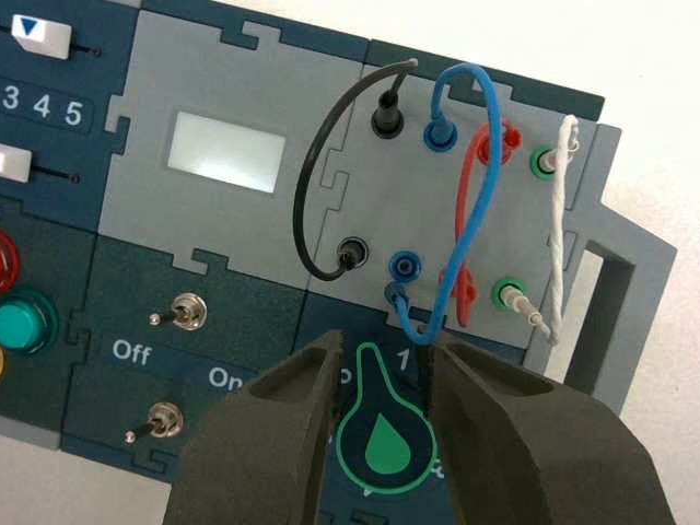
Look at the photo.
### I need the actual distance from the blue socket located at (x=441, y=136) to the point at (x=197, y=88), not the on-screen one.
10.5 cm

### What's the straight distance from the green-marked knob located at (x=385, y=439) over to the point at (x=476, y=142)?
12.5 cm

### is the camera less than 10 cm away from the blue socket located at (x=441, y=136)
no

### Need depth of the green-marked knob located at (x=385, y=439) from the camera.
18.7 cm

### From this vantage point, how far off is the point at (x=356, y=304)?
20.3 cm

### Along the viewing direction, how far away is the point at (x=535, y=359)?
20.0 cm

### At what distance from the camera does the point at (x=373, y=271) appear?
20.1 cm

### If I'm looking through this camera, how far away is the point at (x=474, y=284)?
19.7 cm

